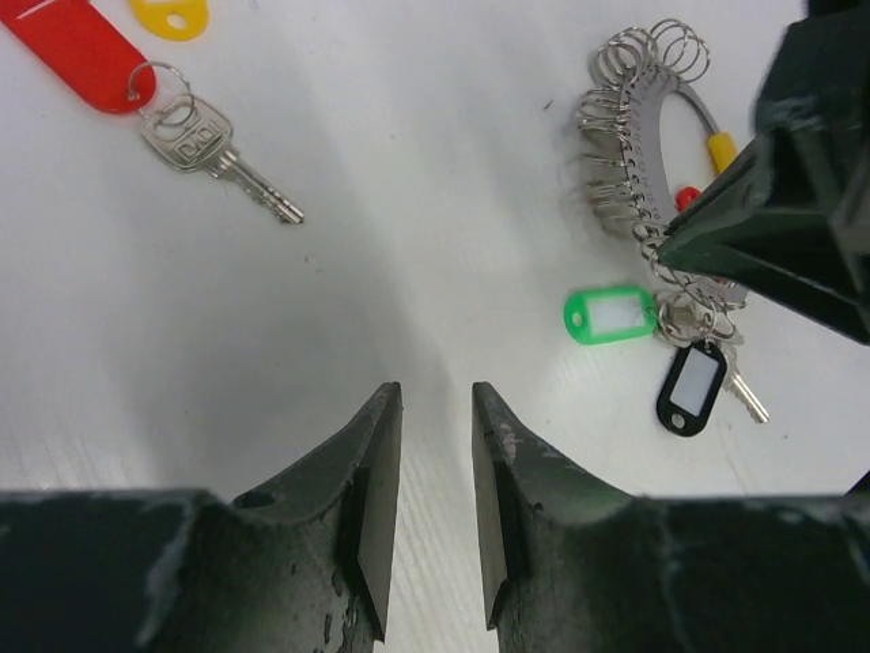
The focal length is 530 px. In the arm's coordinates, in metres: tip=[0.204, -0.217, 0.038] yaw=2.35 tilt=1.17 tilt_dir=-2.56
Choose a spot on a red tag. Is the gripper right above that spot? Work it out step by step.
Red tag: at (64, 33)
Spot straight below the gripper: (398, 404)
Offset right in the picture ≈ -0.105 m
Offset up in the picture ≈ 0.100 m
Picture right, in the arm's axes = (cos(yaw), sin(yaw)) = (cos(2.35), sin(2.35)) = (-0.703, 0.711)
Picture up, in the arm's axes = (-sin(yaw), cos(yaw)) = (-0.711, -0.703)
Move = offset right · picture right + offset up · picture up = -0.105 · (-0.703, 0.711) + 0.100 · (-0.711, -0.703) = (0.003, -0.145) m
Target = tip + move = (0.204, -0.217) + (0.003, -0.145) = (0.207, -0.362) m
Length of the move = √(0.003² + (-0.145)²) = 0.145 m
Lined up (within 0.02 m)? 0.145 ≥ 0.02, so no
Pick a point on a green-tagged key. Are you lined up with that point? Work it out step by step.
Green-tagged key: at (602, 316)
Spot straight below the gripper: (398, 404)
Offset right in the picture ≈ 0.088 m
Offset up in the picture ≈ 0.039 m
Picture right, in the arm's axes = (cos(yaw), sin(yaw)) = (cos(2.35), sin(2.35)) = (-0.703, 0.711)
Picture up, in the arm's axes = (-sin(yaw), cos(yaw)) = (-0.711, -0.703)
Move = offset right · picture right + offset up · picture up = 0.088 · (-0.703, 0.711) + 0.039 · (-0.711, -0.703) = (-0.090, 0.035) m
Target = tip + move = (0.204, -0.217) + (-0.090, 0.035) = (0.114, -0.182) m
Length of the move = √((-0.090)² + 0.035²) = 0.097 m
Lined up (within 0.02 m)? 0.097 ≥ 0.02, so no
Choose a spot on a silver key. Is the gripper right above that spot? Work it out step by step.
Silver key: at (192, 135)
Spot straight below the gripper: (398, 404)
Offset right in the picture ≈ -0.070 m
Offset up in the picture ≈ 0.079 m
Picture right, in the arm's axes = (cos(yaw), sin(yaw)) = (cos(2.35), sin(2.35)) = (-0.703, 0.711)
Picture up, in the arm's axes = (-sin(yaw), cos(yaw)) = (-0.711, -0.703)
Move = offset right · picture right + offset up · picture up = -0.070 · (-0.703, 0.711) + 0.079 · (-0.711, -0.703) = (-0.007, -0.105) m
Target = tip + move = (0.204, -0.217) + (-0.007, -0.105) = (0.197, -0.322) m
Length of the move = √((-0.007)² + (-0.105)²) = 0.105 m
Lined up (within 0.02 m)? 0.105 ≥ 0.02, so no
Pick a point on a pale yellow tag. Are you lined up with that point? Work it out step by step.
Pale yellow tag: at (185, 21)
Spot straight below the gripper: (398, 404)
Offset right in the picture ≈ -0.076 m
Offset up in the picture ≈ 0.119 m
Picture right, in the arm's axes = (cos(yaw), sin(yaw)) = (cos(2.35), sin(2.35)) = (-0.703, 0.711)
Picture up, in the arm's axes = (-sin(yaw), cos(yaw)) = (-0.711, -0.703)
Move = offset right · picture right + offset up · picture up = -0.076 · (-0.703, 0.711) + 0.119 · (-0.711, -0.703) = (-0.031, -0.138) m
Target = tip + move = (0.204, -0.217) + (-0.031, -0.138) = (0.173, -0.355) m
Length of the move = √((-0.031)² + (-0.138)²) = 0.141 m
Lined up (within 0.02 m)? 0.141 ≥ 0.02, so no
